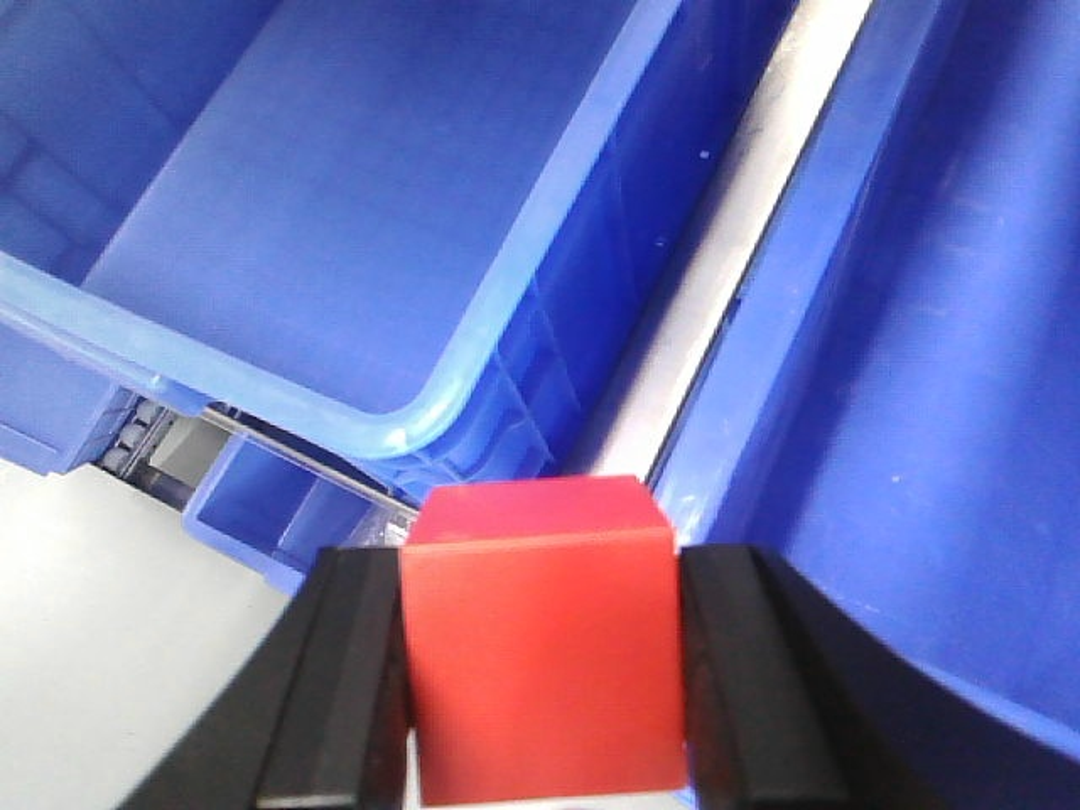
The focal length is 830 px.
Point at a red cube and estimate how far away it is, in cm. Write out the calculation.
Position in the image: (542, 583)
Endpoints: (407, 647), (677, 630)
Size in pixels = √((677 - 407)² + (647 - 630)²) = 271 px
Real size ≈ 3.3 cm
Depth = focal length × real size / size in pixels = 830 × 3.3 / 271 = 10.1 cm
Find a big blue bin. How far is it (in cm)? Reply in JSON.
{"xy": [880, 431], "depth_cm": 39.1}
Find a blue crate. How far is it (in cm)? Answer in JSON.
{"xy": [395, 252], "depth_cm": 45.5}
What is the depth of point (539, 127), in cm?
47.3
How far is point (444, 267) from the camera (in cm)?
44.6
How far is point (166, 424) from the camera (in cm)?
124.5
